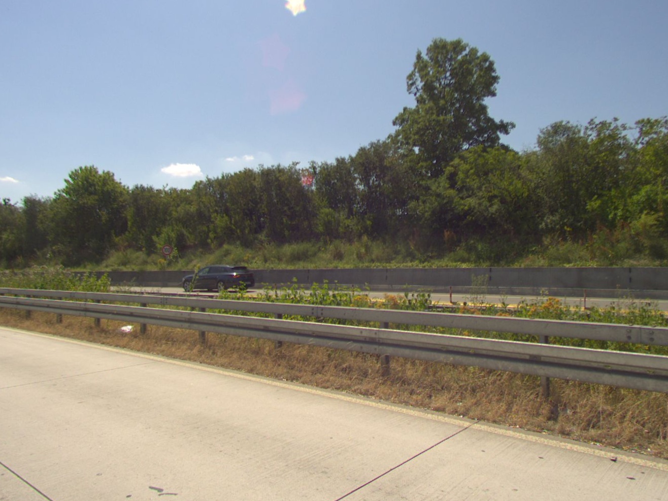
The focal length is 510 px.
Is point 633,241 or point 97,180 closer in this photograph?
point 633,241

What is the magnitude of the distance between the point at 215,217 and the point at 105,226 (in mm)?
16492

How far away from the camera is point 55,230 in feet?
159

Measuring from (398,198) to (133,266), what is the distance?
2105 cm

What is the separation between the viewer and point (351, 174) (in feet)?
98.7

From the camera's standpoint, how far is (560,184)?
23.3 meters

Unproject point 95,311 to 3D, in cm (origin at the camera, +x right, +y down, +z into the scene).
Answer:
(-525, 130, 1103)

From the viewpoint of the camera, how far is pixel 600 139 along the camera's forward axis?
2138 centimetres

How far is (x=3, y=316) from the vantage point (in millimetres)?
13982

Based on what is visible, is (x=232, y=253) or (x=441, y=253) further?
(x=232, y=253)

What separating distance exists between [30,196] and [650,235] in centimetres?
5133

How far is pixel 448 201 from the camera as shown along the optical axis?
2509 centimetres

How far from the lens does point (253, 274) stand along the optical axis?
24.9 m

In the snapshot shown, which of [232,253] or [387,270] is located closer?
[387,270]

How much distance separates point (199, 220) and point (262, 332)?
30463 mm

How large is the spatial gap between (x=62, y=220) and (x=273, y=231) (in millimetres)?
24248

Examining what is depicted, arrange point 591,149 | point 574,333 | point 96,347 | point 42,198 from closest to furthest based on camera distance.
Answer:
point 574,333, point 96,347, point 591,149, point 42,198

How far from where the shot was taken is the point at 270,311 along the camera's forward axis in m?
7.77

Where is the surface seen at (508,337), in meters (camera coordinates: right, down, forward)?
(2.06, 1.00, 6.00)

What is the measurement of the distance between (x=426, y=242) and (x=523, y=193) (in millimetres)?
4932

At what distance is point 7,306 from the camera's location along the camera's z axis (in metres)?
14.1

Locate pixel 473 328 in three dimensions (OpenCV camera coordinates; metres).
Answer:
(1.55, 0.84, 5.67)

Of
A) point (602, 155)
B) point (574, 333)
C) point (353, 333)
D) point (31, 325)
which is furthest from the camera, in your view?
point (602, 155)
